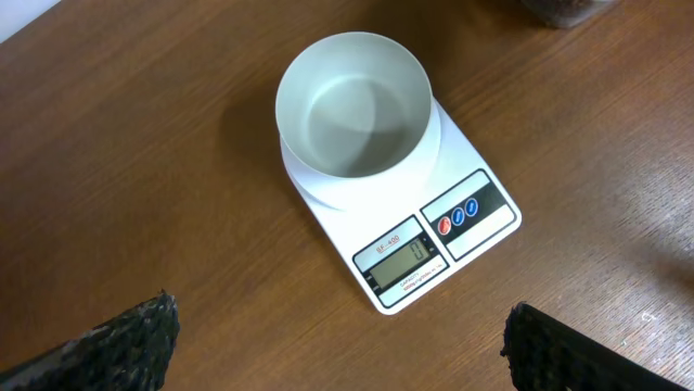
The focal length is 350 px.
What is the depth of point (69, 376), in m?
0.060
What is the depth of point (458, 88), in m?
0.352
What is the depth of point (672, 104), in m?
0.329
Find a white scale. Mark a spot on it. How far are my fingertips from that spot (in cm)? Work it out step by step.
Where the fingertips would meet: pixel (344, 320), depth ≈ 9.5 cm
White scale: pixel (408, 243), depth ≈ 31.0 cm
Ahead = object depth − fingertip depth = 31.0 − 9.5 = 21.5 cm
Right of the fingertips ≈ 5.4 cm
Down from the fingertips ≈ 0.8 cm
Total distance = √(ahead² + right² + down²) = √(21.5² + 5.4² + 0.8²) = 22.2 cm
